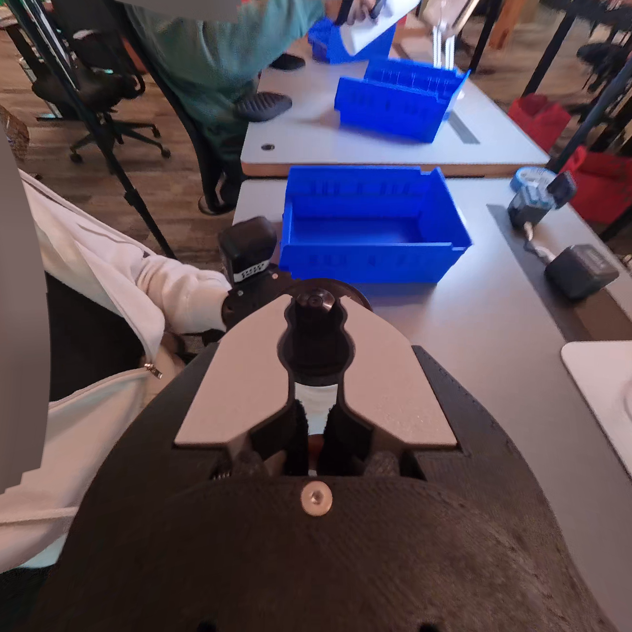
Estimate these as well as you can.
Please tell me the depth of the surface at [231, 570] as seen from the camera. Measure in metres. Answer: 0.04
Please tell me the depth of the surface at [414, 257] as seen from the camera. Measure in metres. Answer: 0.41
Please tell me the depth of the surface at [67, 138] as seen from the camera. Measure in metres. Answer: 2.27
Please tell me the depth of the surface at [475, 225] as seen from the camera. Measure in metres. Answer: 0.57
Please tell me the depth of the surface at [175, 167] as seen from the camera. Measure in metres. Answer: 2.03
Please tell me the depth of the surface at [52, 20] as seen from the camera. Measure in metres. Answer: 1.57
